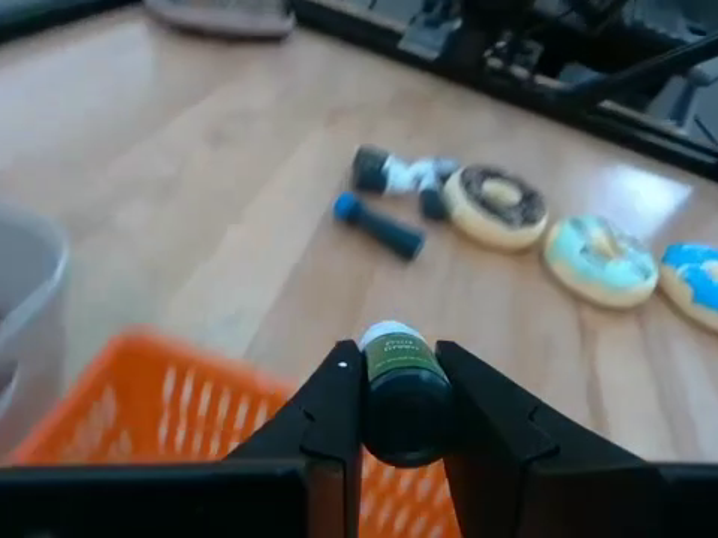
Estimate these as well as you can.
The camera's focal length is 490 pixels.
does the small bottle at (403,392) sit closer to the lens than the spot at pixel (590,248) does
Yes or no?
yes
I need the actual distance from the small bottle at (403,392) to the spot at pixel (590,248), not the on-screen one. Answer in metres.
approximately 0.309 m
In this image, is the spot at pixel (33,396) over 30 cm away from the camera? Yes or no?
no
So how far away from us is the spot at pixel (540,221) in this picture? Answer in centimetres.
approximately 36.0 cm
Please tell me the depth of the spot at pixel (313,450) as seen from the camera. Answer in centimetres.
approximately 6.1 cm
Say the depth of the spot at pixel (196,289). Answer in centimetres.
approximately 26.0 cm
